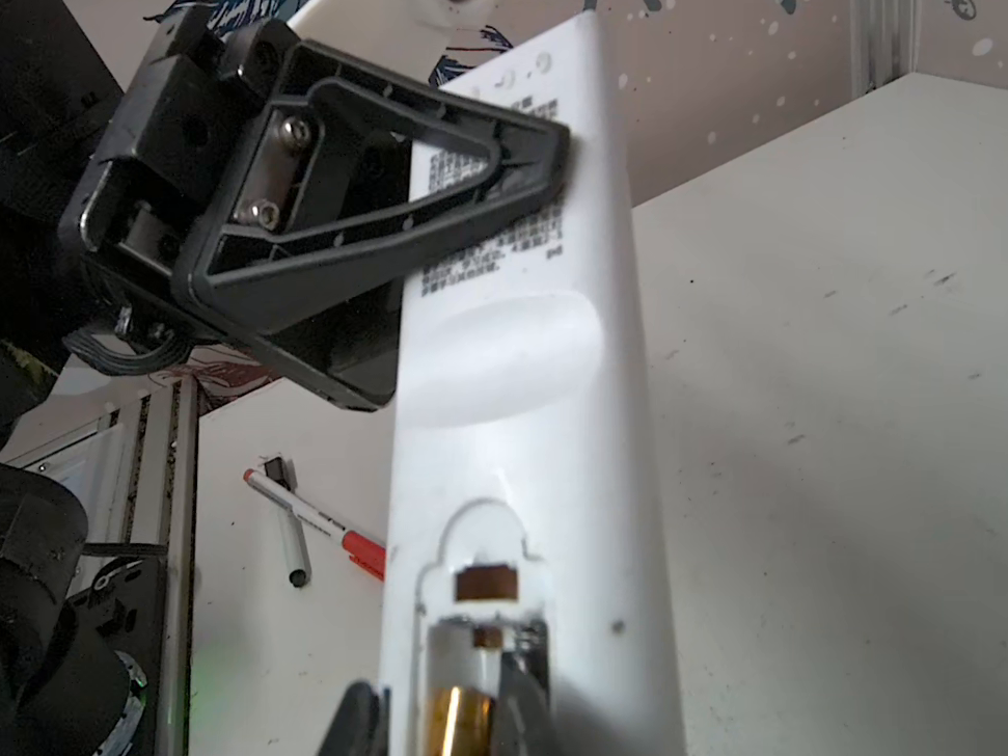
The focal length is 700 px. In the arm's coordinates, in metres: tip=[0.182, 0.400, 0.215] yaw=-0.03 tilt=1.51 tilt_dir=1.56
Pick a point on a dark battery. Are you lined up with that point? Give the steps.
Dark battery: pixel (462, 740)
Going straight down, the gripper lands at: (450, 742)
Gap right in the image ≈ 0.002 m
Gap up in the image ≈ -0.001 m
Image right, in the arm's axes = (cos(yaw), sin(yaw)) = (cos(-0.03), sin(-0.03)) = (1.000, -0.030)
Image up, in the arm's axes = (-sin(yaw), cos(yaw)) = (0.030, 1.000)
Move = gap right × image right + gap up × image up = 0.002 × (1.000, -0.030) + (-0.001) × (0.030, 1.000) = (0.002, -0.001) m
Goal = tip + move = (0.182, 0.400) + (0.002, -0.001) = (0.184, 0.399) m
Distance to move = √(0.002² + (-0.001)²) = 0.002 m
Lined up (within 0.02 m)? 0.002 < 0.02, so yes
